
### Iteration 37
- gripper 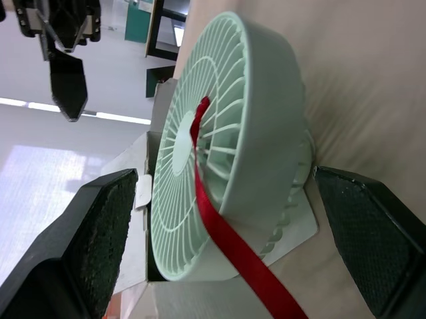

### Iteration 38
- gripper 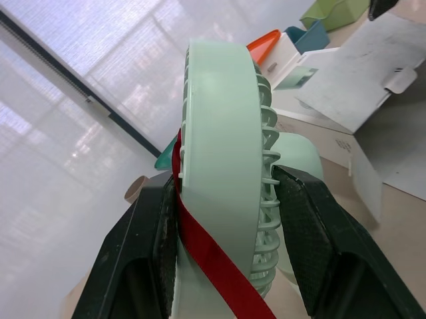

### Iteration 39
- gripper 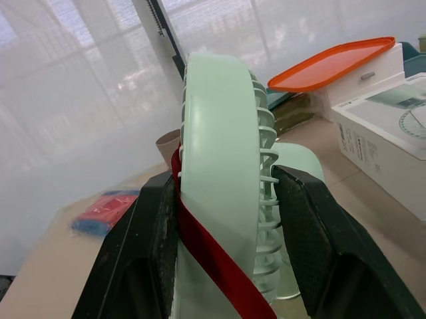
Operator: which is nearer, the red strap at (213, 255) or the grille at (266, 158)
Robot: The red strap.
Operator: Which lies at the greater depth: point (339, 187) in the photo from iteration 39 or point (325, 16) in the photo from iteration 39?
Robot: Point (325, 16) in the photo from iteration 39.
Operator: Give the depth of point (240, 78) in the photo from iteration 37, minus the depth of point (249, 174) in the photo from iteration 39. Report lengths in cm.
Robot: 2.7 cm.
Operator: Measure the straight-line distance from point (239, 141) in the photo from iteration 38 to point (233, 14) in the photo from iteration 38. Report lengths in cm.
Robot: About 97.3 cm.
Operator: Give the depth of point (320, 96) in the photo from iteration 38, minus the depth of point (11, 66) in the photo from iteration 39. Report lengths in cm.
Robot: -37.5 cm.
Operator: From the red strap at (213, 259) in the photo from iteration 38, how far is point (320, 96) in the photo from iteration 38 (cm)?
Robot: About 29.1 cm.
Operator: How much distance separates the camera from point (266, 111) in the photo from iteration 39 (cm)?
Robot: About 9.7 cm.
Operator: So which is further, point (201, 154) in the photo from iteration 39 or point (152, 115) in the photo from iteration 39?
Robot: Point (152, 115) in the photo from iteration 39.
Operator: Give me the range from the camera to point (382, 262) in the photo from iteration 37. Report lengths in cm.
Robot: About 6.6 cm.
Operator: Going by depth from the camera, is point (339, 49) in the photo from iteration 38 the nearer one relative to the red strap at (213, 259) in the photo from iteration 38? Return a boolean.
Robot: False
